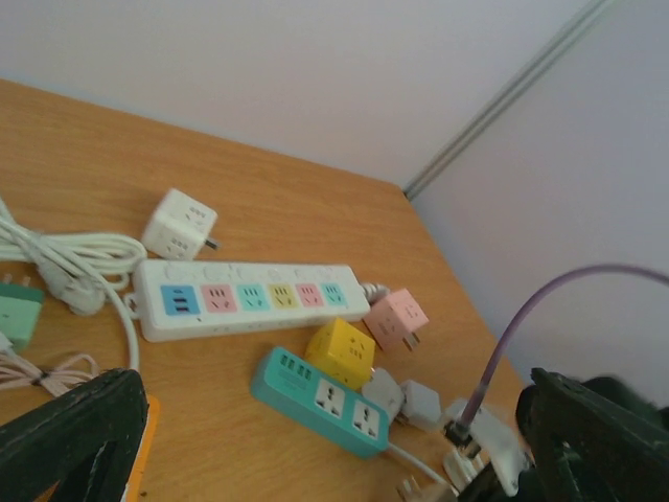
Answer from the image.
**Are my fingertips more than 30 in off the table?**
No.

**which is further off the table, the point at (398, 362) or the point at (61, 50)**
The point at (61, 50).

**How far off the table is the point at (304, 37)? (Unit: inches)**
7.9 in.

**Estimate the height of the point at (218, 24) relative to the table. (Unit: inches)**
6.4 in.

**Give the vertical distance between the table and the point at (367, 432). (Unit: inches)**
1.2 in.

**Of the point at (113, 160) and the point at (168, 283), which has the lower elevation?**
The point at (113, 160).

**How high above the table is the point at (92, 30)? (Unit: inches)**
3.7 in.

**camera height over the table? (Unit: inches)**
14.3 in.

